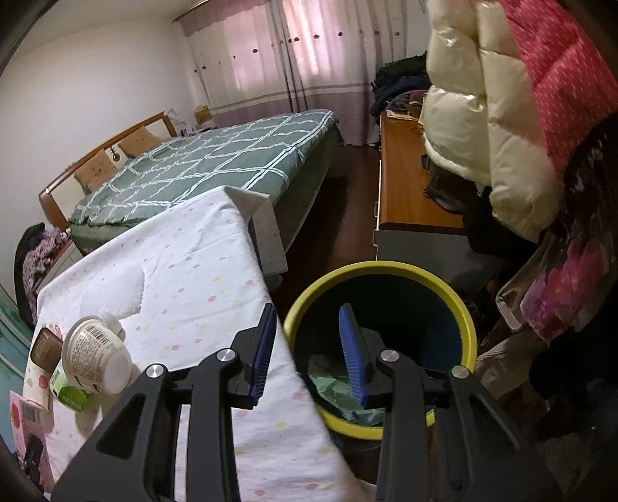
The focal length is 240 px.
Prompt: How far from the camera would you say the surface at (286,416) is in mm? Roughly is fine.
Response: About 161 mm.

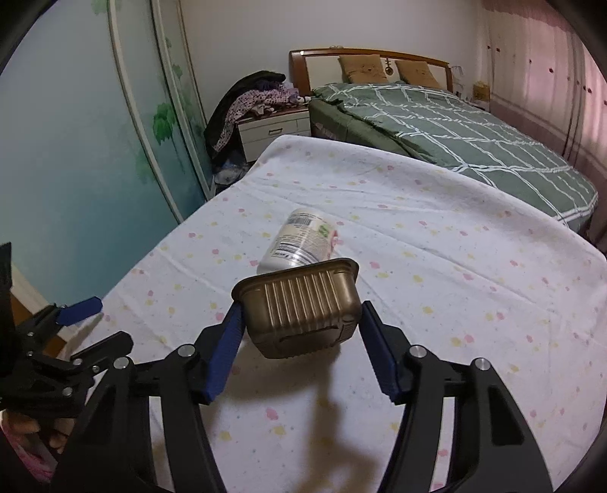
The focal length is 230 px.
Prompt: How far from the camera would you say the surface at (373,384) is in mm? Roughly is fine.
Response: About 133 mm.

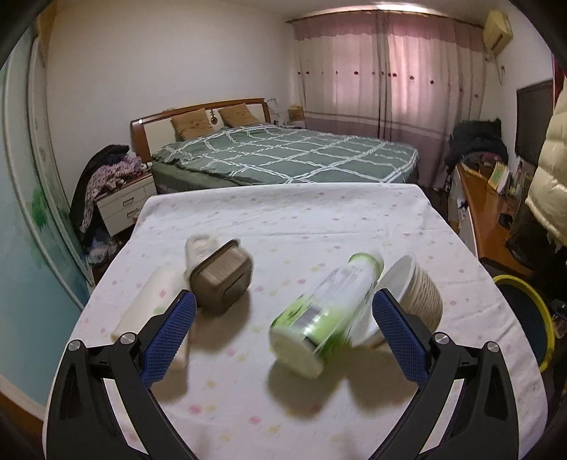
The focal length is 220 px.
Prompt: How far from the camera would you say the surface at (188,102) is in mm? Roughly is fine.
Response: About 2014 mm.

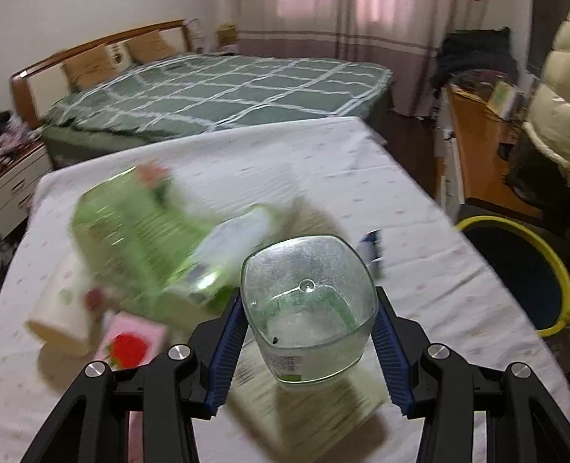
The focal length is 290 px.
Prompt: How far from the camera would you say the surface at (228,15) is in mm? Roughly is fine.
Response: About 2813 mm.

